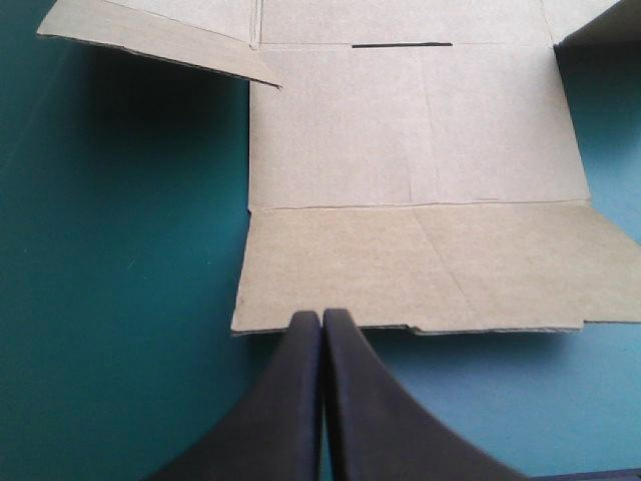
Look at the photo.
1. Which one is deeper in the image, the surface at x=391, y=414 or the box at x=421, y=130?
the box at x=421, y=130
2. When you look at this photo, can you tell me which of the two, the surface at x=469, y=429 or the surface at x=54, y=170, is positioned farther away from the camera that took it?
the surface at x=54, y=170
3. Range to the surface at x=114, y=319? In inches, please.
8.2 inches
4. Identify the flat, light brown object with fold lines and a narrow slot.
It is an unfolded cardboard box.
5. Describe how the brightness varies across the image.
Brighter at the top, darker at lower left.
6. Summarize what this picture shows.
An unfolded piece of creased cardboard lies on a dark blue-green surface, with dark gripper fingers reaching in from the bottom edge.
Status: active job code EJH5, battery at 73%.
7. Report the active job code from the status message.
EJH5
